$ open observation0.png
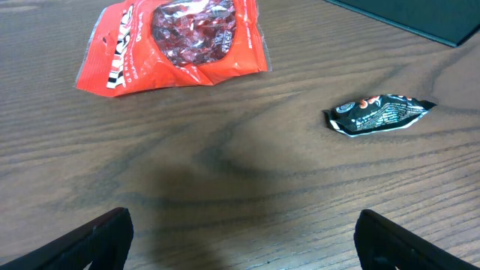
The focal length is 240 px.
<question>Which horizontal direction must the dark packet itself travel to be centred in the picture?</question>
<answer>left</answer>
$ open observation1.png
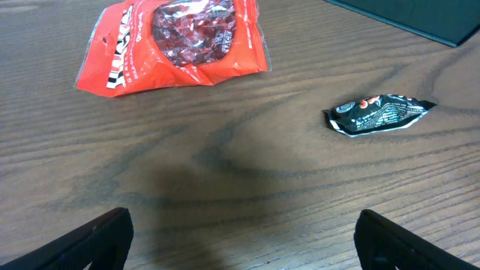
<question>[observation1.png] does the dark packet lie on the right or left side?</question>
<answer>right</answer>
